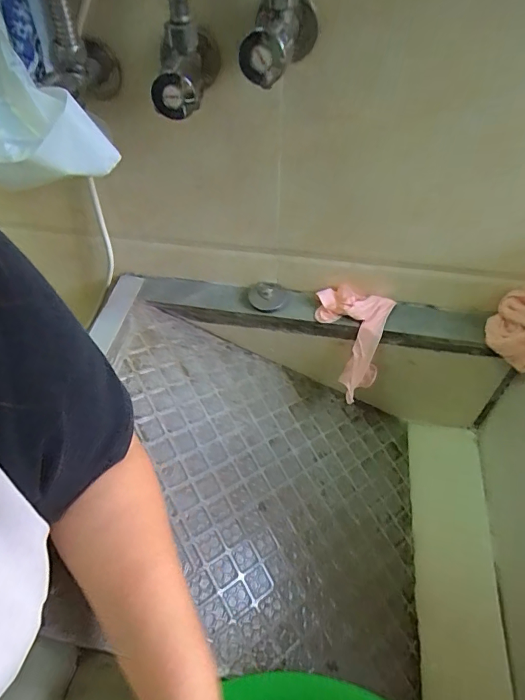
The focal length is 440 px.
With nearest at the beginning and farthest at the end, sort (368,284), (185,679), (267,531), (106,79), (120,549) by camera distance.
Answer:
1. (185,679)
2. (120,549)
3. (106,79)
4. (267,531)
5. (368,284)

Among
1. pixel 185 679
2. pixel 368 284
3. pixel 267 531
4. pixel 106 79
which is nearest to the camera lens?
pixel 185 679

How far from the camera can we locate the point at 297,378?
22.97 inches

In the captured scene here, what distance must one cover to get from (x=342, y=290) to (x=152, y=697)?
0.408 m

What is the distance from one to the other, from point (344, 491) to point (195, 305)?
0.926 ft

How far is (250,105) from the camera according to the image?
0.350m

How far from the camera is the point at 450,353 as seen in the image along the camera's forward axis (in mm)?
509

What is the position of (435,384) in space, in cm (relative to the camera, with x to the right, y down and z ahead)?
(21.6, 4.3, 55.6)

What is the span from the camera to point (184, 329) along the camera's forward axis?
53.8cm

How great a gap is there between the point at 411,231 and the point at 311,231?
0.101 meters

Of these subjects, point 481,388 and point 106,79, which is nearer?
point 106,79

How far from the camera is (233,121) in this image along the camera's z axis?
37.5 centimetres

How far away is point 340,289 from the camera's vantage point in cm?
51.8

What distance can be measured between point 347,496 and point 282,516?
3.80 inches

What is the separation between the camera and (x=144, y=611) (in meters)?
0.280

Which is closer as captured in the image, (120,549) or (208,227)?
(120,549)

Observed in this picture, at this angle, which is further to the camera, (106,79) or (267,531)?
(267,531)

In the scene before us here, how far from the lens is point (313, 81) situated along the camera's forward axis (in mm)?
339

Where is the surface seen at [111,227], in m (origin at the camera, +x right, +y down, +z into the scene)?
(-0.171, -0.139, 0.502)

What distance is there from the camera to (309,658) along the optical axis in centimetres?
40.3

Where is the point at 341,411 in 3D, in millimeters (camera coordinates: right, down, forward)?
(105, 82, 593)

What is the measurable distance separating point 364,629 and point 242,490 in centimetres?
18.1

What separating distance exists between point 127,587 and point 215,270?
34.6 cm
